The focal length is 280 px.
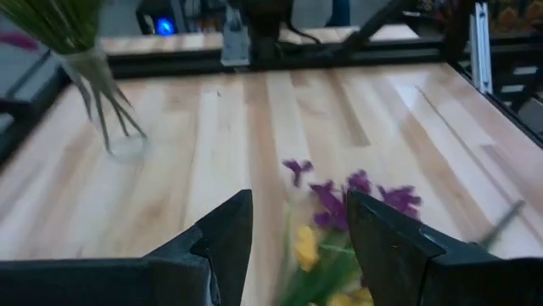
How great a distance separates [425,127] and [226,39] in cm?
41.9

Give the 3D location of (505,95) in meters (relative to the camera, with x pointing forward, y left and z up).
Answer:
(0.599, -0.510, 0.132)

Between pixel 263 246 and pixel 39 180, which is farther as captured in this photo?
pixel 39 180

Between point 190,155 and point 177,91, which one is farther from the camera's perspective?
point 177,91

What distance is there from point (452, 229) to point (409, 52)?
0.393 metres

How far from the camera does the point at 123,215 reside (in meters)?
0.307

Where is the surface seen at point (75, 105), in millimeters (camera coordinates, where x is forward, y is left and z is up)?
(455, 333, 83)

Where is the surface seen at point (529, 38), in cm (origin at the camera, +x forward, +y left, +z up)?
(56.0, -52.4, 24.0)

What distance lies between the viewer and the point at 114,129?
352mm

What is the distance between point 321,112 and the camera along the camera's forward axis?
0.436 m

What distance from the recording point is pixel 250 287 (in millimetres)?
252

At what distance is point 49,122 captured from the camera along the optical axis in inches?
16.63

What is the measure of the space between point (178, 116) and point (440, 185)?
1.250ft

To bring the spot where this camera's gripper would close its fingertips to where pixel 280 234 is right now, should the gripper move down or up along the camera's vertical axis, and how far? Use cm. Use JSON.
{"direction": "down", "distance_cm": 6.4}

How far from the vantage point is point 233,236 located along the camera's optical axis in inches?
2.99

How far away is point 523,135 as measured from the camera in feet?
1.290

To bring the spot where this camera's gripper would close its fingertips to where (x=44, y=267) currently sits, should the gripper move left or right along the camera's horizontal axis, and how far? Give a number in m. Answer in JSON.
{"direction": "left", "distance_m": 0.040}

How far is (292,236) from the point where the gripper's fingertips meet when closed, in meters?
0.190

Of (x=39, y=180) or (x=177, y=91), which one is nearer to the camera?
(x=39, y=180)

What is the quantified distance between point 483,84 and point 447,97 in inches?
2.91

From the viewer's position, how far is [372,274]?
0.278ft

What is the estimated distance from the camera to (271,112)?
43.7 centimetres

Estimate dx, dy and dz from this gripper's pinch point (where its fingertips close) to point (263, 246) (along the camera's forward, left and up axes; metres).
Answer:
(0.171, 0.021, -0.073)

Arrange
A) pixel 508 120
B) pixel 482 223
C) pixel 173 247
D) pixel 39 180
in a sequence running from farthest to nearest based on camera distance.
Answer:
pixel 508 120, pixel 39 180, pixel 482 223, pixel 173 247

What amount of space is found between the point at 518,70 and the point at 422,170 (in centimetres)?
42.4

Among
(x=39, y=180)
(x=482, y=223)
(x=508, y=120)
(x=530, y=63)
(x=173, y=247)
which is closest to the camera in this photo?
(x=173, y=247)

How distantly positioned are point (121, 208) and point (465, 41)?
0.629 metres
